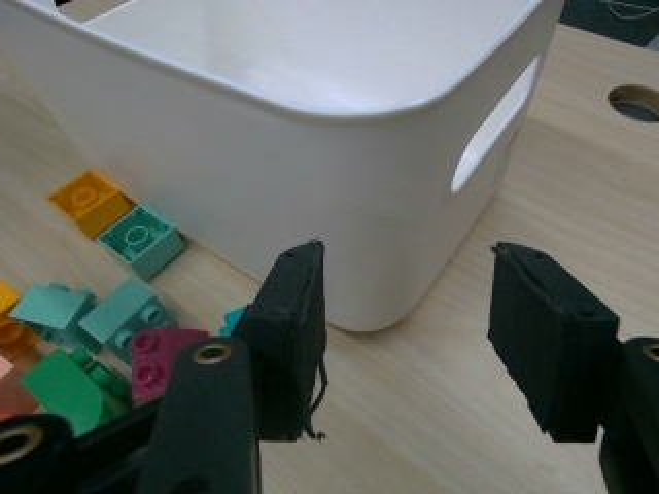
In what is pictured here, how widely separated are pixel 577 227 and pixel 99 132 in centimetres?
27.2

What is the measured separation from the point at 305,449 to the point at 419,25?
0.815 ft

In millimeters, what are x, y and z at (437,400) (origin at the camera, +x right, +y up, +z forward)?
(52, -74, 212)

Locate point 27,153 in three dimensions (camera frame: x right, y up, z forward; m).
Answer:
(-0.224, 0.070, 0.353)

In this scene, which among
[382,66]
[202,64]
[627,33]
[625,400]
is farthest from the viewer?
[627,33]

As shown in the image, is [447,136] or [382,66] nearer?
[447,136]

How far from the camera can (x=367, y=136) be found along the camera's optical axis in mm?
123

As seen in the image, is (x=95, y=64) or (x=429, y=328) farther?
(x=429, y=328)

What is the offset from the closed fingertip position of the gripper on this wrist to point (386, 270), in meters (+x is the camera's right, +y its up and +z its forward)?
(0.004, -0.003, 0.069)

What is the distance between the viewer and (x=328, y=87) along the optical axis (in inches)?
13.77

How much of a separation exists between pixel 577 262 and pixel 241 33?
294 millimetres

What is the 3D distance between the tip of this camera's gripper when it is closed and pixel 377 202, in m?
0.040

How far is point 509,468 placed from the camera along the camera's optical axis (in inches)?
7.51

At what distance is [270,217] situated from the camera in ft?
0.595

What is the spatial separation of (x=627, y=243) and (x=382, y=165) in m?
0.206

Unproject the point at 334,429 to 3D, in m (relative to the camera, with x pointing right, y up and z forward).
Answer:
(0.003, -0.085, 0.209)

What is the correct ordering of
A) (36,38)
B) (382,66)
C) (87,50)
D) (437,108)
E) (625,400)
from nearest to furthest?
(625,400), (437,108), (87,50), (36,38), (382,66)

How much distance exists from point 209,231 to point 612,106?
1.111 ft

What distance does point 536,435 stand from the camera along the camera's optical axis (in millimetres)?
197

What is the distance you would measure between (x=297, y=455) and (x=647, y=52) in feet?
1.422

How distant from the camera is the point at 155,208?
0.885 feet

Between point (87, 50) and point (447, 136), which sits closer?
point (447, 136)

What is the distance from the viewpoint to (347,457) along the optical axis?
0.201 metres

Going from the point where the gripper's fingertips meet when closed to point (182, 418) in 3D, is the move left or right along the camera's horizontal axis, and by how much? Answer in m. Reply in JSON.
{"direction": "left", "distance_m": 0.037}

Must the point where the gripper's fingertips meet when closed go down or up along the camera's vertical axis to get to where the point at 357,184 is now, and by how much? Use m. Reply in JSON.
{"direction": "up", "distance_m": 0.026}

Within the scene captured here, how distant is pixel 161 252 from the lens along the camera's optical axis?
0.867ft

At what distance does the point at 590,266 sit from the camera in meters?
0.247
